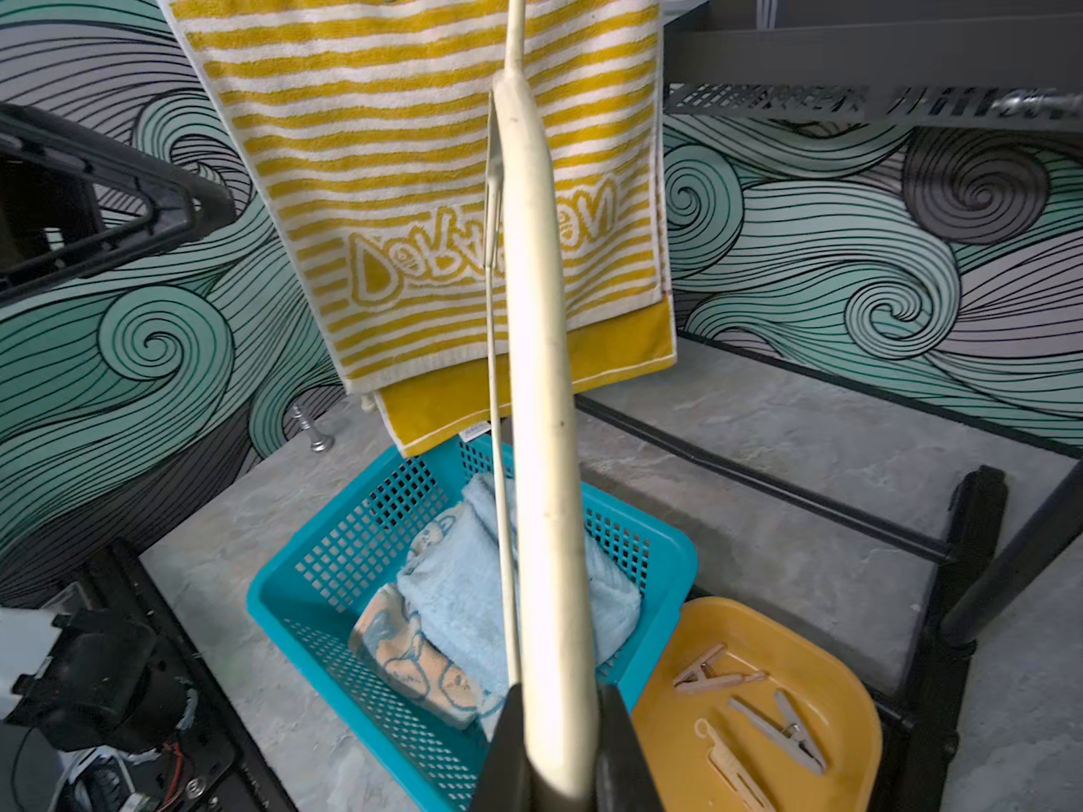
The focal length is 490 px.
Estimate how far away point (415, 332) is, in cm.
49.4
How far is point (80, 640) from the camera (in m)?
0.40
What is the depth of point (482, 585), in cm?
41.2
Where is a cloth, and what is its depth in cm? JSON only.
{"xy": [418, 670], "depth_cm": 43.0}
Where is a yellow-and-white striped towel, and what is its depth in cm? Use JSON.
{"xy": [350, 89], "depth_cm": 35.6}
